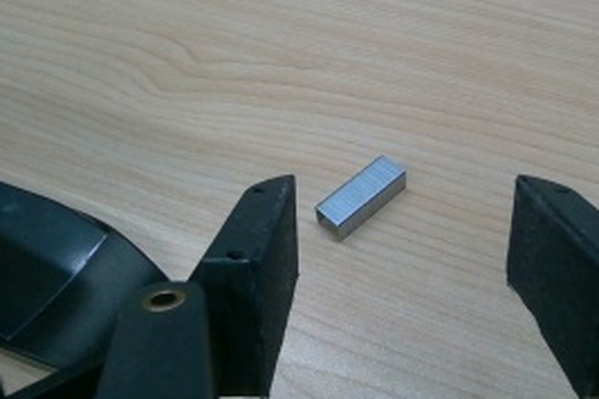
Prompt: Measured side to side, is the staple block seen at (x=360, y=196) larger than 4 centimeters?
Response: No

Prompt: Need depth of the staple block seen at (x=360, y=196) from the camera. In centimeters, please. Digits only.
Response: 18

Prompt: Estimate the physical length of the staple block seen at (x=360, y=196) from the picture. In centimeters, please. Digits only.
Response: 4

